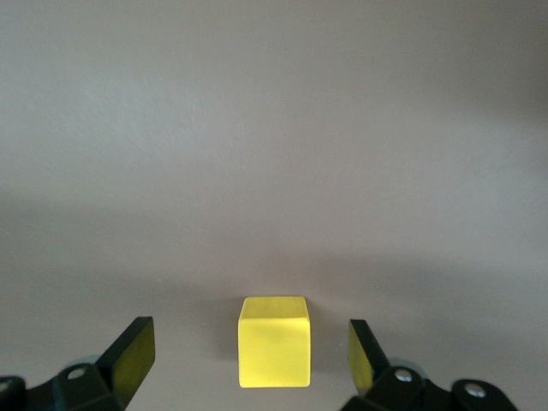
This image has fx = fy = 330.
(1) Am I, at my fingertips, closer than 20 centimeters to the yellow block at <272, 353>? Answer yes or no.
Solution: Yes.
